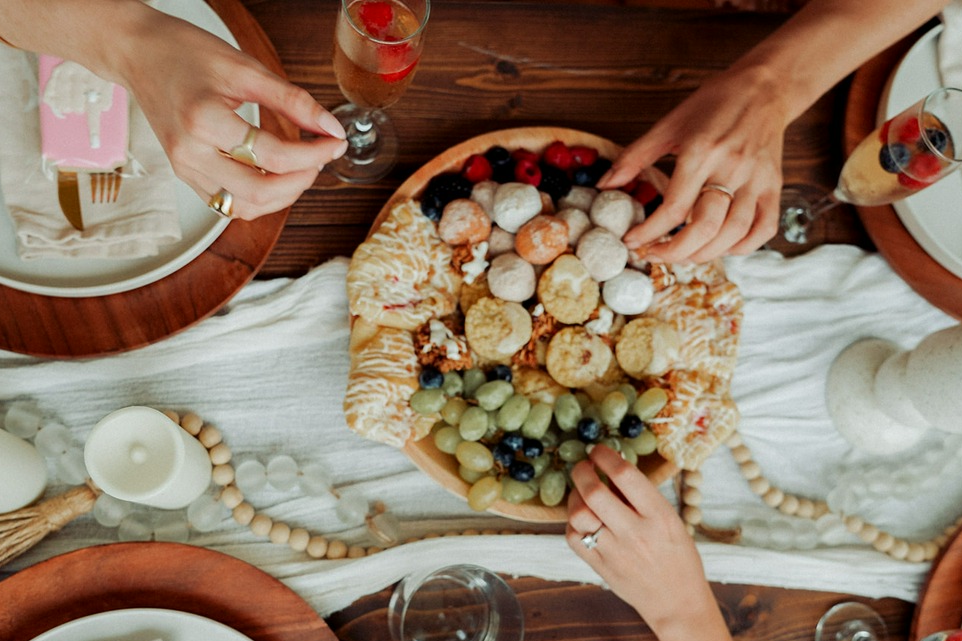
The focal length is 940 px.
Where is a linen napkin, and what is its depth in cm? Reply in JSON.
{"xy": [39, 191], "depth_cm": 61.9}
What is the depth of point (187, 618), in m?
0.600
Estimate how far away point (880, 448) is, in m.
0.730
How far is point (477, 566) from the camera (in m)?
0.653
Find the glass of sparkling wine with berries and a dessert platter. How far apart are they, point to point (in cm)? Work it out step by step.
Glass of sparkling wine with berries: at (898, 157), depth ≈ 64.4 cm
Dessert platter: at (532, 325), depth ≈ 65.8 cm
Gap in the image plane ≈ 27.5 cm
Depth gap = 65.8 - 64.4 = 1.4 cm
Distance = √(gap in the image plane² + depth gap²) = √(27.5² + 1.4²) = 27.5 cm
